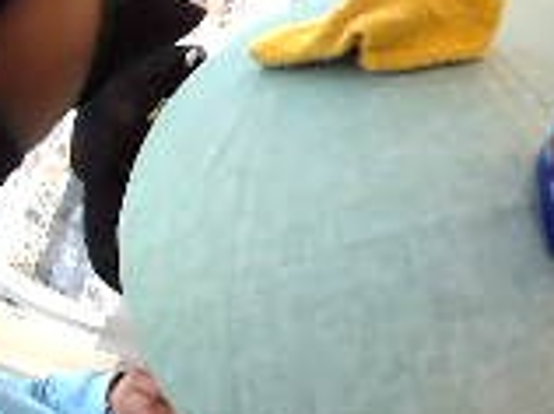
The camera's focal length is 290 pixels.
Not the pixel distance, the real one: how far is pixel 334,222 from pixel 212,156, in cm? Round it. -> 15
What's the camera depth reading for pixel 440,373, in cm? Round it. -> 9
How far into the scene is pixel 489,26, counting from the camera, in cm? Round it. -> 17
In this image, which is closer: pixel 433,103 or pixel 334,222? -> pixel 334,222
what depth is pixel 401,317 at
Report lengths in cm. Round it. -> 12
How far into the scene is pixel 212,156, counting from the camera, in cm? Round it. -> 26
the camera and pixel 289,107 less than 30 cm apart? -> yes
